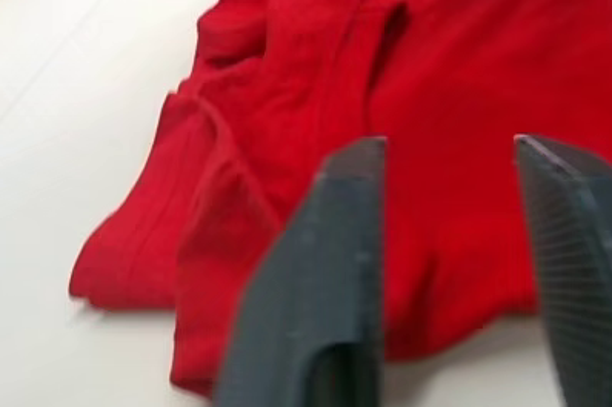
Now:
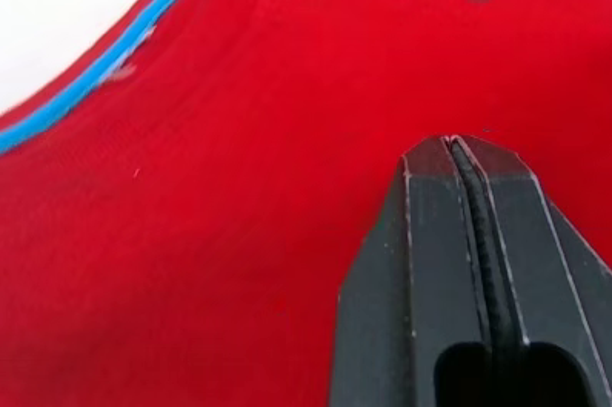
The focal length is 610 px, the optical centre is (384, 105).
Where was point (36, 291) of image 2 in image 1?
[148, 297]
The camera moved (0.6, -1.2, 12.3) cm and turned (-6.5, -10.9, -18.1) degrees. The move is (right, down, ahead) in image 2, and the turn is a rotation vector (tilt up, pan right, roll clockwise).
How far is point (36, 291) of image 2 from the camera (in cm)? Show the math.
Match in image 1: (148, 297)
Lens distortion: small
Without the rotation = (148, 297) rotated by (6.5, 10.9, 18.1) degrees = (243, 157)
Disparity in x = 243 - 36 = 207 px
Pixels from centre = 243 - 384 = -141 px
Depth = (focal length * move right - pixels from centre * move ahead) / disparity = (610 * 0.6 - (-141) * 12.3) / 207 = (366 - (-1734.3)) / 207 = 2100.3 / 207 = 10.1 cm
